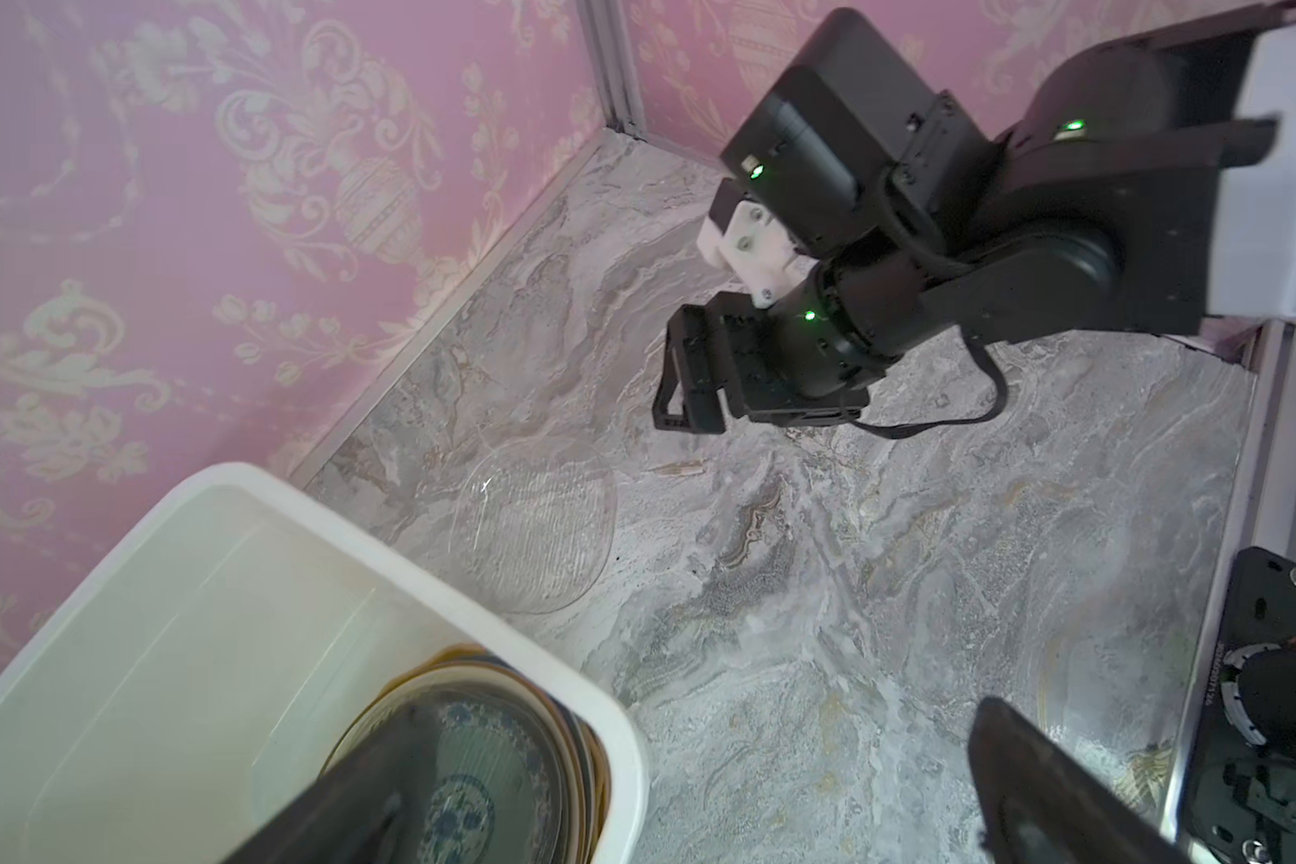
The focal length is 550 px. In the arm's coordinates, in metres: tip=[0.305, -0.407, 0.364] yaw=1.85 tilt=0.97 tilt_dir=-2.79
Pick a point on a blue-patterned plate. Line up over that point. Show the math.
Blue-patterned plate: pixel (453, 817)
Spot straight below the gripper: (740, 737)
Gap right in the image: about -0.183 m
Gap up in the image: about -0.042 m
Image right, in the arm's axes = (cos(yaw), sin(yaw)) = (cos(1.85), sin(1.85)) = (-0.276, 0.961)
Image up, in the arm's axes = (-sin(yaw), cos(yaw)) = (-0.961, -0.276)
Move = gap right * image right + gap up * image up = -0.183 * (-0.276, 0.961) + (-0.042) * (-0.961, -0.276) = (0.091, -0.164) m
Goal = tip + move = (0.305, -0.407) + (0.091, -0.164) = (0.396, -0.571) m
Length of the move = sqrt(0.091^2 + (-0.164)^2) = 0.188 m
Already lined up (within 0.02 m)? 0.188 >= 0.02, so no
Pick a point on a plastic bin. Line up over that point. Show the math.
Plastic bin: pixel (180, 614)
Spot straight below the gripper: (740, 737)
Gap right in the image: about -0.346 m
Gap up in the image: about 0.064 m
Image right, in the arm's axes = (cos(yaw), sin(yaw)) = (cos(1.85), sin(1.85)) = (-0.276, 0.961)
Image up, in the arm's axes = (-sin(yaw), cos(yaw)) = (-0.961, -0.276)
Move = gap right * image right + gap up * image up = -0.346 * (-0.276, 0.961) + 0.064 * (-0.961, -0.276) = (0.034, -0.350) m
Goal = tip + move = (0.305, -0.407) + (0.034, -0.350) = (0.339, -0.757) m
Length of the move = sqrt(0.034^2 + (-0.350)^2) = 0.352 m
Already lined up (within 0.02 m)? 0.352 >= 0.02, so no
